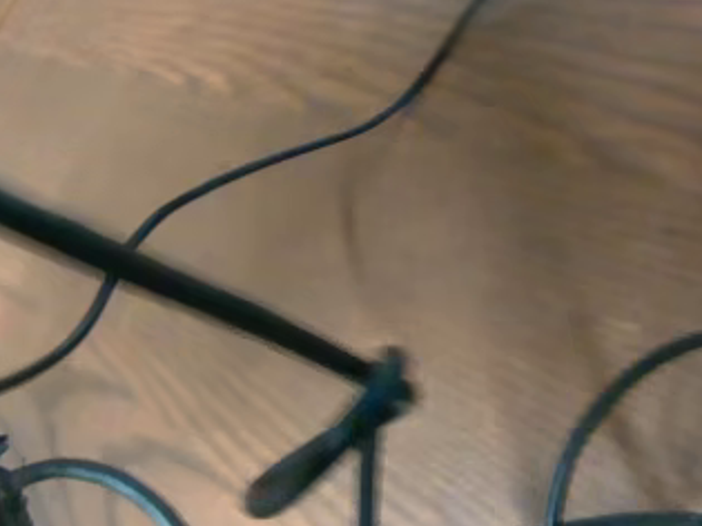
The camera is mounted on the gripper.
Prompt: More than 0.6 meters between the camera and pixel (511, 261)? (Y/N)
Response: N

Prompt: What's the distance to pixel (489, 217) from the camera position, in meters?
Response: 0.292 meters, roughly.

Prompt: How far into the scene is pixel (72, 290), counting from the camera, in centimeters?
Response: About 47.0 centimeters.

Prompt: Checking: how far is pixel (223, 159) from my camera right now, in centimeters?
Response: Roughly 42.3 centimeters.

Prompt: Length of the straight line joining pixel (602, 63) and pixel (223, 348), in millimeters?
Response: They're about 215 millimeters apart.

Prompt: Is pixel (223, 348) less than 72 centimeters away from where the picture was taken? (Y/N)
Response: Y

